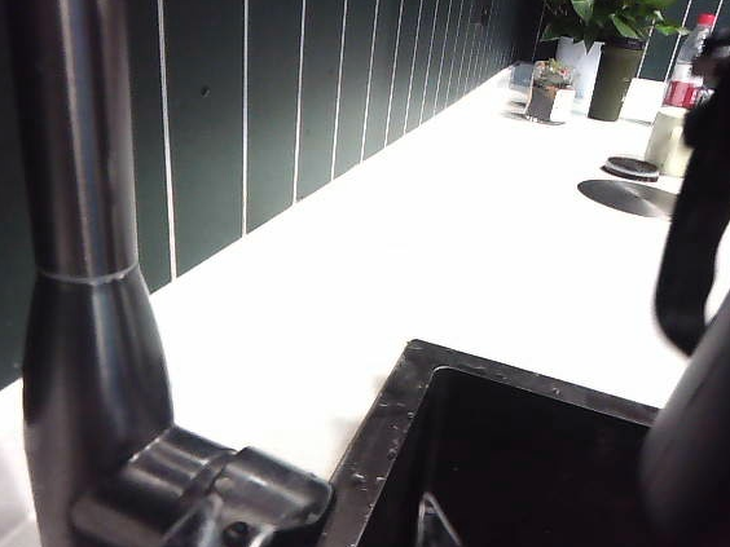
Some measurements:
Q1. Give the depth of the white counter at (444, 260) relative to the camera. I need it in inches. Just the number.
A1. 21.4

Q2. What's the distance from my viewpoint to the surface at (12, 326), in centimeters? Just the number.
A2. 24.4

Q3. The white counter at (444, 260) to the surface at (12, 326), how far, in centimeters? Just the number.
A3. 37.3

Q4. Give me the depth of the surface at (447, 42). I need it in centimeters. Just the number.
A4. 83.9

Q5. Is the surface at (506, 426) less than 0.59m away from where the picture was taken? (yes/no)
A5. yes

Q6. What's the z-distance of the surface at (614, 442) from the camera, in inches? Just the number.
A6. 14.1

